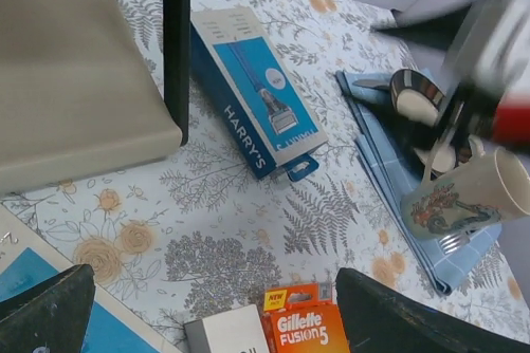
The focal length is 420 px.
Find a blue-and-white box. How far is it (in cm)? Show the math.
Pixel: (241, 73)
Endpoints: (204, 11), (302, 176)
Size in the image = √((302 − 204)² + (176 − 11)²) = 192 px
True size ≈ 20.9 cm
Distance = focal length × true size ÷ size in the image = 420 × 20.9 ÷ 192 = 45.7 cm
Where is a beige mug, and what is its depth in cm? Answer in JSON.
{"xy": [488, 190], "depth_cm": 49.3}
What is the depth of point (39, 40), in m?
0.334
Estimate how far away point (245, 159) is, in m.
0.451
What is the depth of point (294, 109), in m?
0.482
